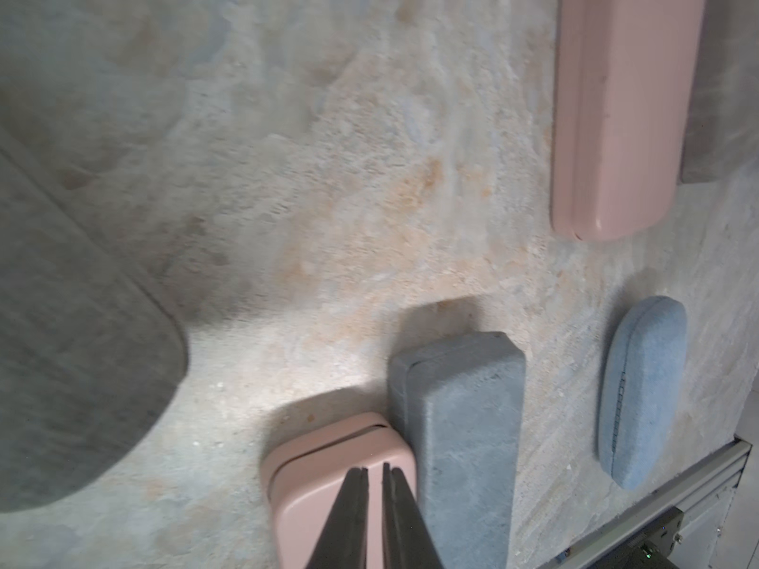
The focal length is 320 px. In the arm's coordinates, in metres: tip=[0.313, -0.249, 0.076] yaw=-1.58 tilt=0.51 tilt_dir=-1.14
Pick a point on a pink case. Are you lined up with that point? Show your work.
Pink case: at (628, 42)
Where the gripper would land: (317, 380)
Gap right in the picture ≈ 0.135 m
Gap up in the picture ≈ 0.138 m
Picture right, in the arm's axes = (cos(yaw), sin(yaw)) = (cos(-1.58), sin(-1.58)) = (-0.009, -1.000)
Picture up, in the arm's axes = (-sin(yaw), cos(yaw)) = (1.000, -0.009)
Move = gap right · picture right + gap up · picture up = 0.135 · (-0.009, -1.000) + 0.138 · (1.000, -0.009) = (0.137, -0.136) m
Target = tip + move = (0.313, -0.249) + (0.137, -0.136) = (0.450, -0.385) m
Distance to move = √(0.137² + (-0.136)²) = 0.193 m
Lined up (within 0.02 m)? 0.193 ≥ 0.02, so no
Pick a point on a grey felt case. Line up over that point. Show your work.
Grey felt case: at (458, 380)
Where the gripper would land: (317, 380)
Gap right in the picture ≈ 0.055 m
Gap up in the picture ≈ 0.003 m
Picture right, in the arm's axes = (cos(yaw), sin(yaw)) = (cos(-1.58), sin(-1.58)) = (-0.009, -1.000)
Picture up, in the arm's axes = (-sin(yaw), cos(yaw)) = (1.000, -0.009)
Move = gap right · picture right + gap up · picture up = 0.055 · (-0.009, -1.000) + 0.003 · (1.000, -0.009) = (0.003, -0.055) m
Target = tip + move = (0.313, -0.249) + (0.003, -0.055) = (0.316, -0.304) m
Distance to move = √(0.003² + (-0.055)²) = 0.055 m
Lined up to begin with (within 0.02 m)? 0.055 ≥ 0.02, so no
